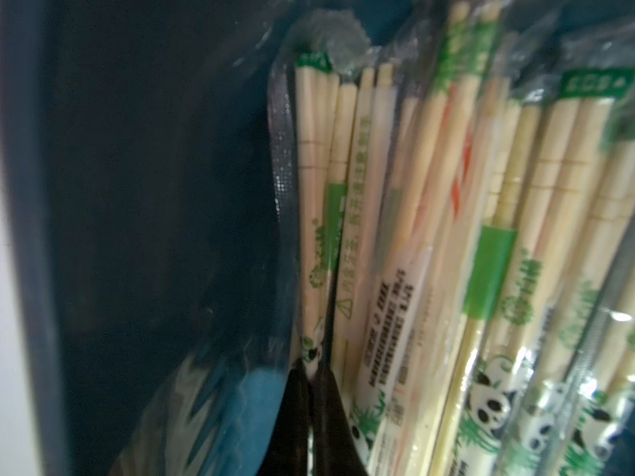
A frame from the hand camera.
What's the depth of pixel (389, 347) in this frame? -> 8.1 cm.
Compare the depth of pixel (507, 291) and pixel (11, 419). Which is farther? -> Pixel (11, 419).
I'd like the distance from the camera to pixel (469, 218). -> 7.2 cm.
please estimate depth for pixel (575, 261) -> 7.4 cm.
